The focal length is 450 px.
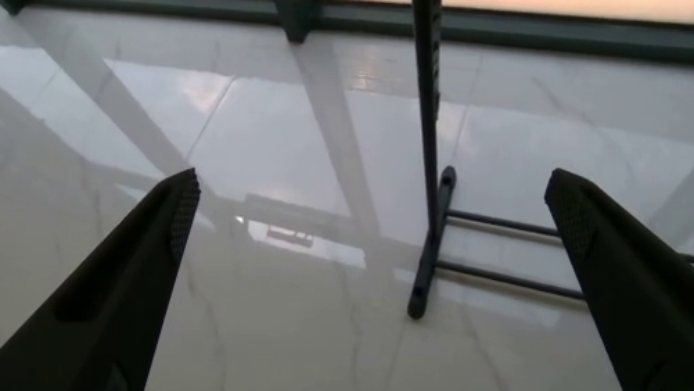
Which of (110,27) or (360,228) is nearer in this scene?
(360,228)

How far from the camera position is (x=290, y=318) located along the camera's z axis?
0.922 metres

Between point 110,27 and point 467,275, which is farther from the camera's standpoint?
point 110,27

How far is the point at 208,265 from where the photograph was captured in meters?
0.982

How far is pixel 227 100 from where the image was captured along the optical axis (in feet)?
3.864

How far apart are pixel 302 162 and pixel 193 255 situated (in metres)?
0.326

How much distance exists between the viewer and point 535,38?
110.2cm

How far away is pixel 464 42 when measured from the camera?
1157mm

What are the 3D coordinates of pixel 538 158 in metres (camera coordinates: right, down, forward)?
(0.419, -0.081, 1.009)

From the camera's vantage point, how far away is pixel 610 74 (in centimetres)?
106.6

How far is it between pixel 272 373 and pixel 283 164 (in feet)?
1.520

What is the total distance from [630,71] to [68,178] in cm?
138.4

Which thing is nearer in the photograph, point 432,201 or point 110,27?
point 432,201

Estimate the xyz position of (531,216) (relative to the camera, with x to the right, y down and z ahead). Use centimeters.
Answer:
(38.5, 4.5, 96.0)

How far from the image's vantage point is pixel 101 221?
3.460ft

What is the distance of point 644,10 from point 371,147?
70.8 centimetres

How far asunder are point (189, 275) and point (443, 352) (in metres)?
0.556

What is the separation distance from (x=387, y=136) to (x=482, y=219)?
292 millimetres

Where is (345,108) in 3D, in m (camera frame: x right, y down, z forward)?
(-0.004, -0.213, 1.120)

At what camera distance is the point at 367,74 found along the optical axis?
1159 millimetres

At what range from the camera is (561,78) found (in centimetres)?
108.1
